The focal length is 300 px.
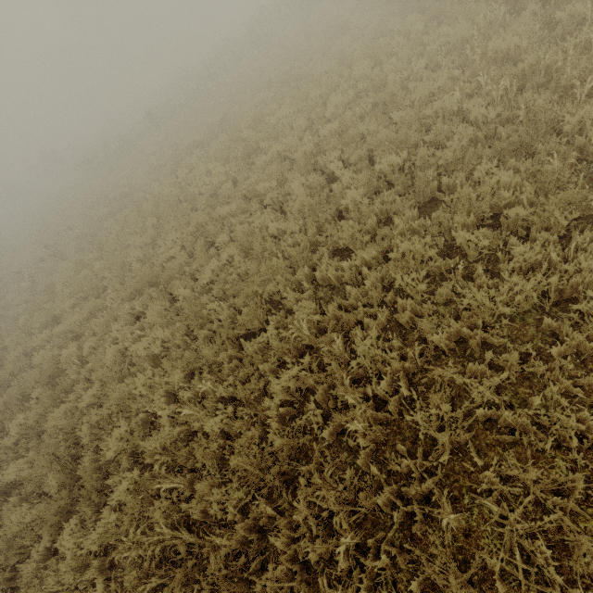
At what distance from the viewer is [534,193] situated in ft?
13.2

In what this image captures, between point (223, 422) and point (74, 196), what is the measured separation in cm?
2797

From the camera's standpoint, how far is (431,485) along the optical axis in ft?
9.80

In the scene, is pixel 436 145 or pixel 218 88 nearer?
pixel 436 145

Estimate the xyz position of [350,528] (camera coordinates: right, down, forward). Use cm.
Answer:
(58, 248, 317)

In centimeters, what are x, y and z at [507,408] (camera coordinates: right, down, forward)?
(229, 121, 322)

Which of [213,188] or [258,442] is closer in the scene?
[258,442]

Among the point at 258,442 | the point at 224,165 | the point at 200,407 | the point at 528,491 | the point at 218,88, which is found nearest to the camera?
the point at 528,491

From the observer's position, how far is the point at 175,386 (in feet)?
18.1

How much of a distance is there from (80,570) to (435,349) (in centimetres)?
601

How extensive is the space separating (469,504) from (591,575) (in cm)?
87

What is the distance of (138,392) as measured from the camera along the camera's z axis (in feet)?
18.7

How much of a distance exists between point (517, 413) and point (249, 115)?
14.1 metres

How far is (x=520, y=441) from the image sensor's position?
3010 millimetres

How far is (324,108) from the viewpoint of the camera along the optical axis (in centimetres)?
988

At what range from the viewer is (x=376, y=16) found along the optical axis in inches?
499

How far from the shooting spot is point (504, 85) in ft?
17.7

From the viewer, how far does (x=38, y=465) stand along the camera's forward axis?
6.07 m

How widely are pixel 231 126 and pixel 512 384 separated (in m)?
15.2

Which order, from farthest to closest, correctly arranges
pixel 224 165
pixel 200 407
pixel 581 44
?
pixel 224 165 > pixel 581 44 > pixel 200 407

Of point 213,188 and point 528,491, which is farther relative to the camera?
point 213,188

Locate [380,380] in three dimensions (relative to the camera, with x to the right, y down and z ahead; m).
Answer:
(1.13, 1.13, 3.98)

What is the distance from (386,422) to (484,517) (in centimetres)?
122
